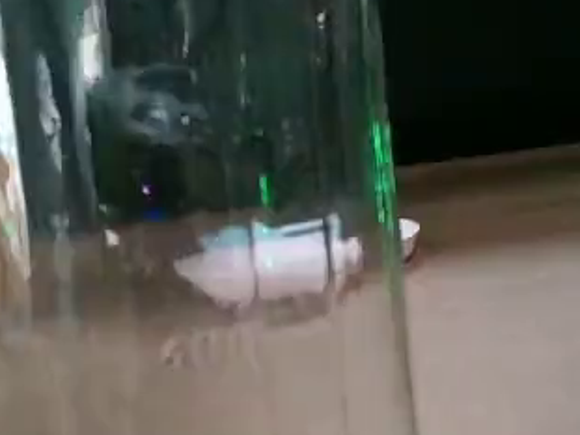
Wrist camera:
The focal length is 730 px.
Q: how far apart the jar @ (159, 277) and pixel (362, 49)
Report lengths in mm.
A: 53 millimeters
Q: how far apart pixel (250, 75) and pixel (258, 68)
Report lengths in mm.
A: 2 millimeters
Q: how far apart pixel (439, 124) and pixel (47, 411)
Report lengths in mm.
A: 1251 millimeters
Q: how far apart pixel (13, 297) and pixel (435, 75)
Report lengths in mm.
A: 1246 millimeters
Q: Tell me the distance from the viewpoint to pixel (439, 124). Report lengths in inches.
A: 51.6 inches
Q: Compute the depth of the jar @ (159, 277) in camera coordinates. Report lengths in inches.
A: 4.5 inches
